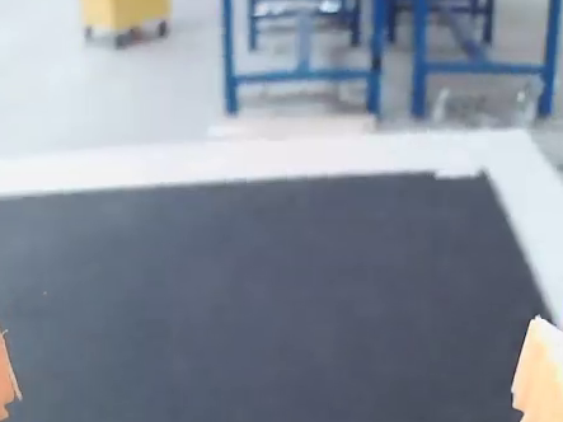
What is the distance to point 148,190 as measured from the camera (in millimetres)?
1023

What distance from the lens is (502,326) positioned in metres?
0.691

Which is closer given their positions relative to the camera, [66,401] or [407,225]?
[66,401]

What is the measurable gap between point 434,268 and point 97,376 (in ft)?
1.302

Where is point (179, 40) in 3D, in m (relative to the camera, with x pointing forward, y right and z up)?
(5.020, -0.744, 1.271)

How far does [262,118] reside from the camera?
3562 millimetres

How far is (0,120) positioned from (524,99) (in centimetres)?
298.7

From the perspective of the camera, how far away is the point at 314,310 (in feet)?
2.418

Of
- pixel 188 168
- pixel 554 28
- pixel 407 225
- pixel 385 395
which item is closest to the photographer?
pixel 385 395

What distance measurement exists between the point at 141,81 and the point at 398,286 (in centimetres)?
366.1

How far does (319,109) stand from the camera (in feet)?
12.044

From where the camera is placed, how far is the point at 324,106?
12.177 feet

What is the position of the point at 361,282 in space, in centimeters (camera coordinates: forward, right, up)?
(78.0, 9.0, -8.0)

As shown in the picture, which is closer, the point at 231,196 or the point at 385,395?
the point at 385,395

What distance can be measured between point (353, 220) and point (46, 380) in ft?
1.463

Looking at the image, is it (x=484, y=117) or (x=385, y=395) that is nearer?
(x=385, y=395)

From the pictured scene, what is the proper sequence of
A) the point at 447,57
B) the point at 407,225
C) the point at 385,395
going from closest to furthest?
the point at 385,395
the point at 407,225
the point at 447,57

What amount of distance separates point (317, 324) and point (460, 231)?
26.1cm

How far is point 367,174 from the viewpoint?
1.031 metres

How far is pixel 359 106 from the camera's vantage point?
370.7 centimetres

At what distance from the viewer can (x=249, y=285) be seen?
0.788 metres

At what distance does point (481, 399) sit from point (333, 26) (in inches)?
187.40

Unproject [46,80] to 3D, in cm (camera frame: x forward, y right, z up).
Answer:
(438.9, -156.0, 88.2)
